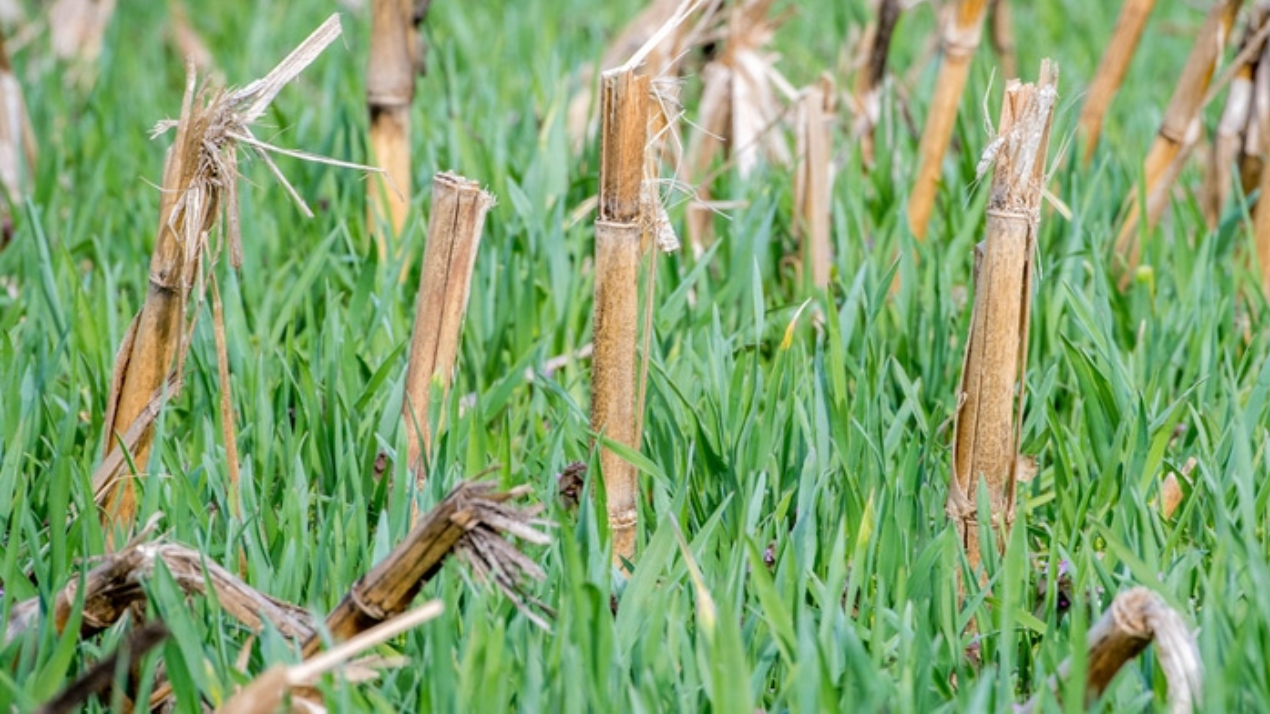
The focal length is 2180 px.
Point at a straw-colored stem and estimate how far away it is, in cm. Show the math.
Pixel: (1003, 316)
Edges: (970, 563), (1046, 61)
Apparent size = sqrt((1046 - 970)^2 + (563 - 61)^2) = 508 px
Actual size ≈ 21.0 cm
Depth = focal length * actual size / apparent size = 2180 * 21.0 / 508 = 90.1 cm
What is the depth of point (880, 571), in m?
0.922
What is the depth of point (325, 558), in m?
0.916
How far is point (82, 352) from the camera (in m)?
1.104
